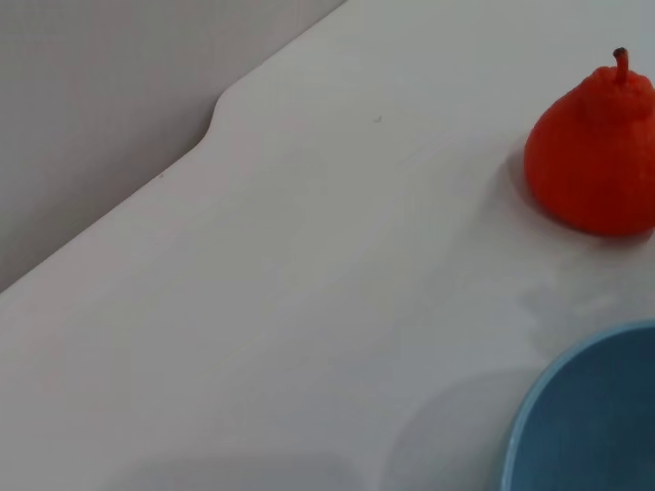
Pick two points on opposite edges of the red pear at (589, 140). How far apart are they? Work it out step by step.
Actual size ≈ 8.0 cm
Opposite edges: (589, 76), (589, 233)
Size in the image = 233 − 76 = 157 px
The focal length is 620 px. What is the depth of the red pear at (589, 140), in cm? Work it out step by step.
Depth = focal length × actual size / size in the image = 620 × 8.0 / 157 = 31.6 cm
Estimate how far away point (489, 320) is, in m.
0.30
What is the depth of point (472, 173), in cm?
36.6
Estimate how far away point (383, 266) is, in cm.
32.2
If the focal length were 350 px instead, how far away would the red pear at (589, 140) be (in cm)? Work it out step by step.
Depth = focal length × actual size / size in the image = 350 × 8.0 / 157 = 17.8 cm
